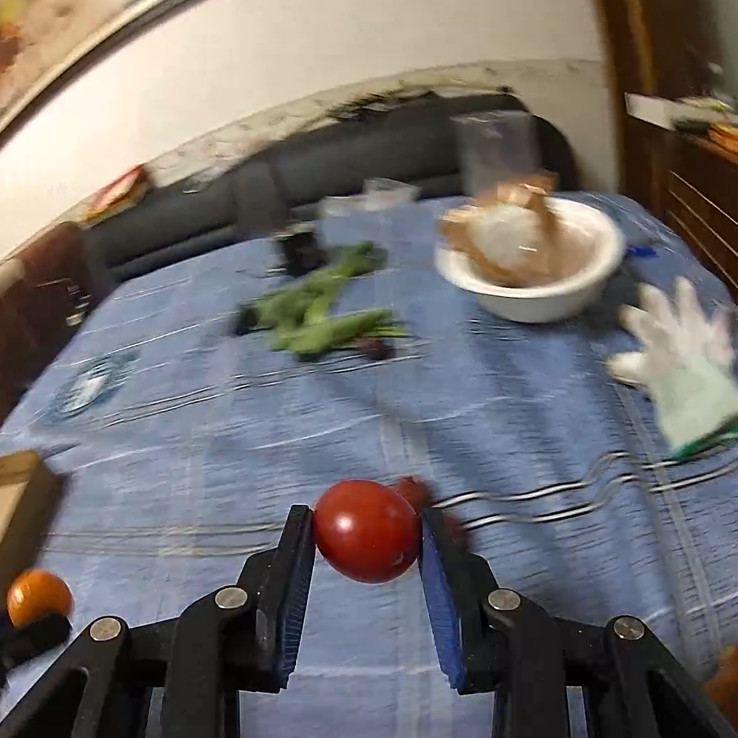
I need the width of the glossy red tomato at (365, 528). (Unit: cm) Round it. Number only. 3
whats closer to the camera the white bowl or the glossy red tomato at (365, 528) glossy red tomato
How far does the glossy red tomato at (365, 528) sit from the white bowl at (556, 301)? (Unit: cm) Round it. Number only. 24
